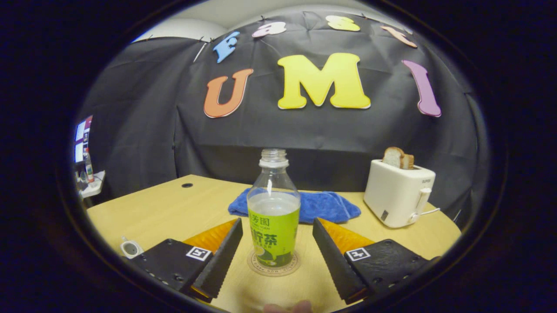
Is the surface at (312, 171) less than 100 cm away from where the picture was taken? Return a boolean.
true

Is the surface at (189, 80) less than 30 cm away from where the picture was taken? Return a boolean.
false

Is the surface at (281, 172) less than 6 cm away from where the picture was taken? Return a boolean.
false

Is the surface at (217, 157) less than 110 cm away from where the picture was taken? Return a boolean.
true

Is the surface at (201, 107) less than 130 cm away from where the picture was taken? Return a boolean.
true

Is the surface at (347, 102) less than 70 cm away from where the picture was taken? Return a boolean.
true

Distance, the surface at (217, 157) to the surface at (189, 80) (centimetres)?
The segment joining the surface at (217, 157) and the surface at (189, 80) has a length of 76.5 cm.

